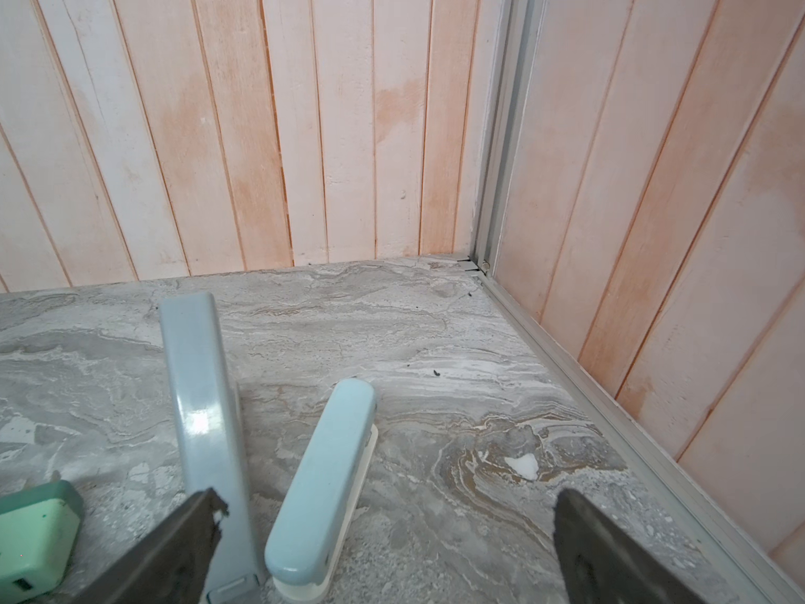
(1) How far above or below the gripper's pointing line is the mint green plug at 13,550 in the wrist camera image?
Options: down by 9 cm | up by 9 cm
Solution: down by 9 cm
(2) What is the distance between the camera and the mint green plug at 13,550?
Options: 17 cm | 34 cm
Solution: 17 cm
(3) So is the mint green plug at 13,550 left of the fingers, or right of them?
Options: right | left
Solution: left
